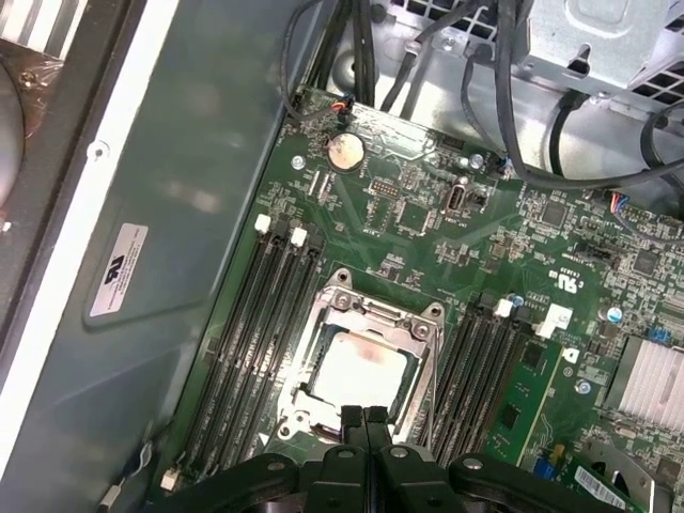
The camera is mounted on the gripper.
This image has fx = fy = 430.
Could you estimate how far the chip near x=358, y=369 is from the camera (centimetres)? Depth: 23.1 cm.
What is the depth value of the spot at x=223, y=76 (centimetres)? It's roughly 15.0 cm from the lens.
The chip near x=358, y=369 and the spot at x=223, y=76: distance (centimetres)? Close to 15.7 cm.
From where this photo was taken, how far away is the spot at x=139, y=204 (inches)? Its depth is about 5.1 in.
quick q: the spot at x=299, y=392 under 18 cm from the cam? No.
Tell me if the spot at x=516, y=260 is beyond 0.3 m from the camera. No.
